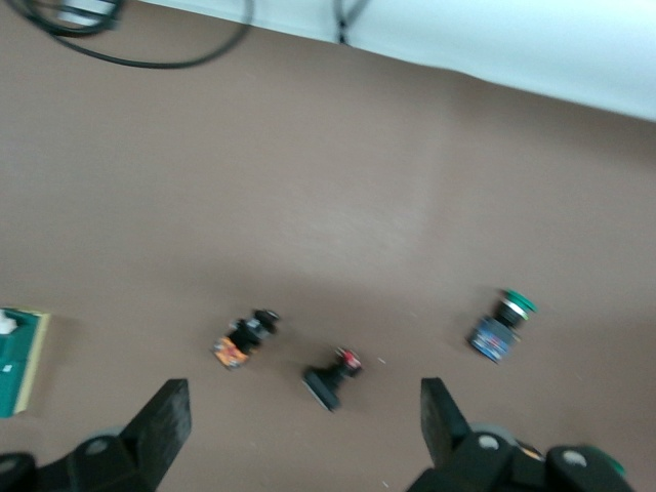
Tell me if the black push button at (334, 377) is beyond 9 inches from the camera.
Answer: Yes
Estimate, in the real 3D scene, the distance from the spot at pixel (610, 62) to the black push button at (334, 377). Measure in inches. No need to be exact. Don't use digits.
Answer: Nineteen inches
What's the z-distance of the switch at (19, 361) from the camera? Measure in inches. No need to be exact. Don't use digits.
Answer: Eighteen inches
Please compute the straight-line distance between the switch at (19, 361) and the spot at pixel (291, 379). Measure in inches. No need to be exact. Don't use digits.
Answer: Twelve inches
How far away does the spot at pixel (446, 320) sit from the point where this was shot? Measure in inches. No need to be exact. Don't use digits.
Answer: Eighteen inches
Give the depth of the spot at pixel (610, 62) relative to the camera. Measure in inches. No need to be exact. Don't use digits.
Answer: Eighteen inches
